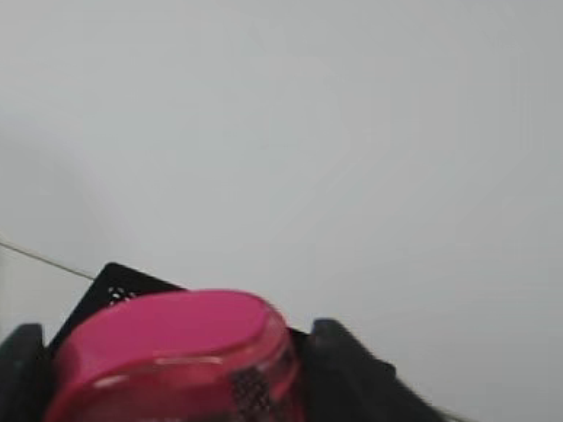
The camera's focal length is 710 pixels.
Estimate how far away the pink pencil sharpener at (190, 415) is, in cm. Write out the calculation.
True size: about 3.9 cm
Opposite edges: (45, 415), (303, 415)
Size in the image = 303 - 45 = 258 px
Depth = focal length * true size / size in the image = 710 * 3.9 / 258 = 10.7 cm
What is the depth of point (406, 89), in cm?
42.3
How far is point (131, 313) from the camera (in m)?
0.109
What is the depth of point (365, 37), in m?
0.466
